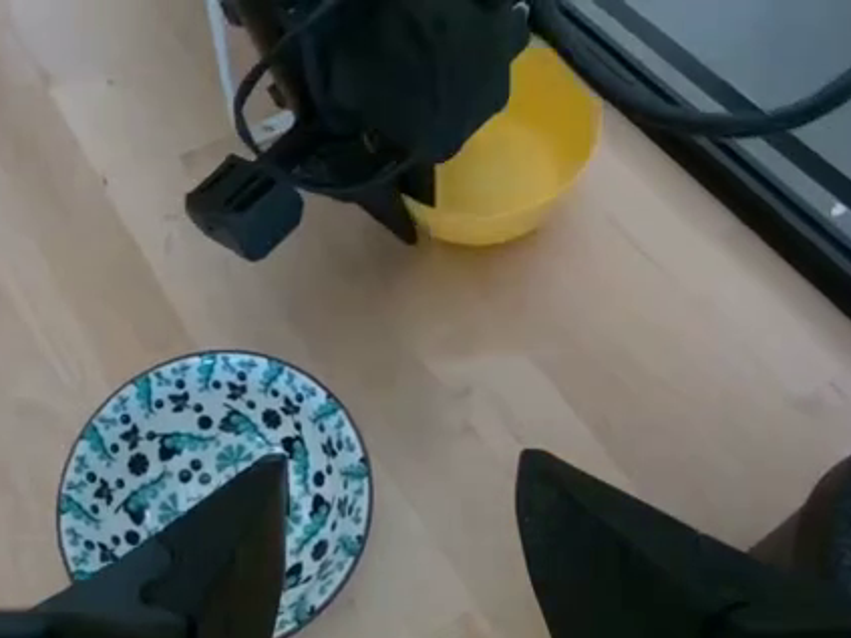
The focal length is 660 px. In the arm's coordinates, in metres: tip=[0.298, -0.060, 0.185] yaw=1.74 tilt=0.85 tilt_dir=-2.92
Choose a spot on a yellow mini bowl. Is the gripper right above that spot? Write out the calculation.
Yellow mini bowl: at (505, 164)
Where the gripper would land: (385, 623)
Offset right in the image ≈ 0.079 m
Offset up in the image ≈ 0.247 m
Image right, in the arm's axes = (cos(yaw), sin(yaw)) = (cos(1.74), sin(1.74)) = (-0.168, 0.986)
Image up, in the arm's axes = (-sin(yaw), cos(yaw)) = (-0.986, -0.168)
Move = offset right × image right + offset up × image up = 0.079 × (-0.168, 0.986) + 0.247 × (-0.986, -0.168) = (-0.257, 0.036) m
New position = tip + move = (0.298, -0.060) + (-0.257, 0.036) = (0.041, -0.024) m
Length of the move = √((-0.257)² + 0.036²) = 0.260 m
Lined up (within 0.02 m)? 0.260 ≥ 0.02, so no
